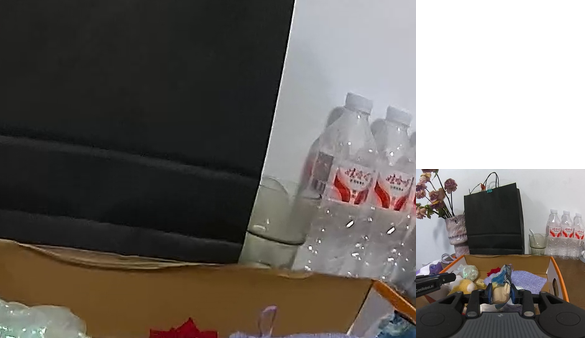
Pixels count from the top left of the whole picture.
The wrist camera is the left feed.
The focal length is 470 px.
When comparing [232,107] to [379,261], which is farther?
[379,261]

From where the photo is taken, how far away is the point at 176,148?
390mm

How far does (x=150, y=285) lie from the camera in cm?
31.8

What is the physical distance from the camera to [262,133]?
396 millimetres

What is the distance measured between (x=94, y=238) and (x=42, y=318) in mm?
156

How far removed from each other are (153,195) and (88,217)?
0.060m

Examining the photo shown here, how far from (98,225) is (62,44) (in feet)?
0.513

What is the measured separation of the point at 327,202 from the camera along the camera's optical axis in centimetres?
50.9

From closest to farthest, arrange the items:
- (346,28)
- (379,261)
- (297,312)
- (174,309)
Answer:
(174,309), (297,312), (346,28), (379,261)

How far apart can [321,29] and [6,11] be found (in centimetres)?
34.3

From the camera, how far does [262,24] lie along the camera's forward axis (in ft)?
1.248

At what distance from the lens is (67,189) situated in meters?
0.376

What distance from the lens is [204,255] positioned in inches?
16.24

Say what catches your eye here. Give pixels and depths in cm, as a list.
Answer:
- iridescent crinkled bag [31,337]: 22.1 cm

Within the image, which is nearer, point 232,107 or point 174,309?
point 174,309

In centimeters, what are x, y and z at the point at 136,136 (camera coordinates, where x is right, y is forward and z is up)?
(-5.8, 38.2, 2.7)

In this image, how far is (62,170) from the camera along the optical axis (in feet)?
1.219

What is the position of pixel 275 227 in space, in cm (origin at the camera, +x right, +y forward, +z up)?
(7.7, 51.9, -6.4)
